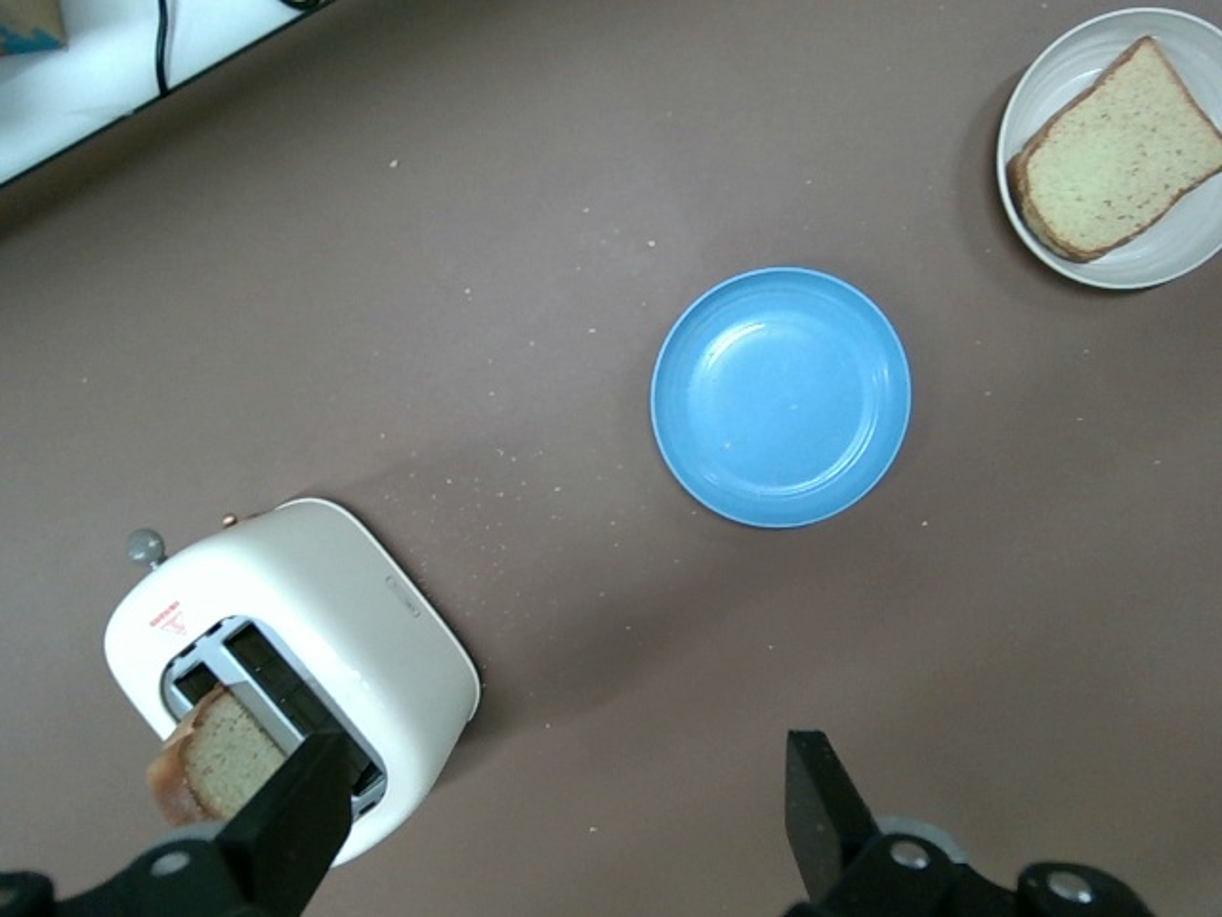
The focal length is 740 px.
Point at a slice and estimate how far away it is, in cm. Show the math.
Position in the image: (1110, 163)
Edges: (1068, 104), (1158, 218)
Size in the image = √((1158 - 1068)² + (218 - 104)²) = 145 px
True size ≈ 10.9 cm
Depth = focal length · true size / size in the image = 740 · 10.9 / 145 = 55.6 cm
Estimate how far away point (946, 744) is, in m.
0.619
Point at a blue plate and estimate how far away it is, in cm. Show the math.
Position in the image: (783, 383)
Edges: (780, 268), (780, 526)
Size in the image = 526 - 268 = 258 px
True size ≈ 19.7 cm
Depth = focal length · true size / size in the image = 740 · 19.7 / 258 = 56.5 cm
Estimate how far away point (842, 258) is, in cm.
57.3
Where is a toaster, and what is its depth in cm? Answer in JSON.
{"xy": [291, 610], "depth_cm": 45.2}
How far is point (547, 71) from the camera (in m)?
0.557
